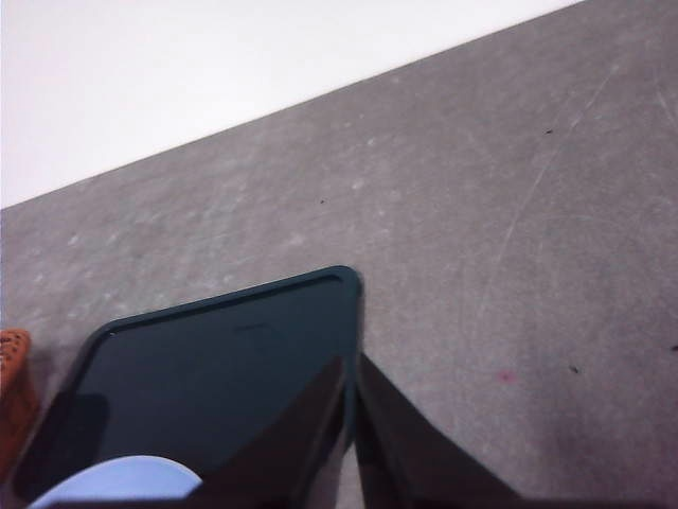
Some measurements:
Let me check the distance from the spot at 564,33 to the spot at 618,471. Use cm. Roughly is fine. It's about 53 centimetres.
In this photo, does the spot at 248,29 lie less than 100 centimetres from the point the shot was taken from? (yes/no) yes
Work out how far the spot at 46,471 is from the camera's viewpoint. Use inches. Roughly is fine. Roughly 14 inches.
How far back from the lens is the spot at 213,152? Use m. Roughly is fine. The depth is 0.71 metres.
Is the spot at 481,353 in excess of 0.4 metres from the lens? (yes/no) no
